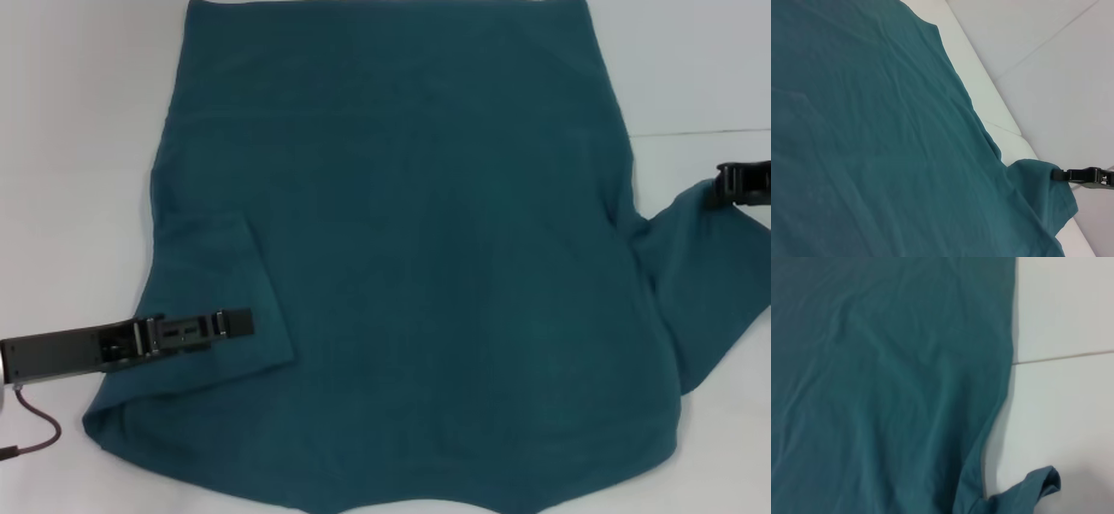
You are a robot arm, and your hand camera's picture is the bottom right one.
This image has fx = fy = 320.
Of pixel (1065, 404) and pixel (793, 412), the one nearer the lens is pixel (1065, 404).
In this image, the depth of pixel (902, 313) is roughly 42 cm.
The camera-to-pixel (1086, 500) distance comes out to 24 cm.
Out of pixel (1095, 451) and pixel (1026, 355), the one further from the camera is pixel (1026, 355).
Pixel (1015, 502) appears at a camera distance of 24 cm.
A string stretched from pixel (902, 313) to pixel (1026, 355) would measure 17 cm.
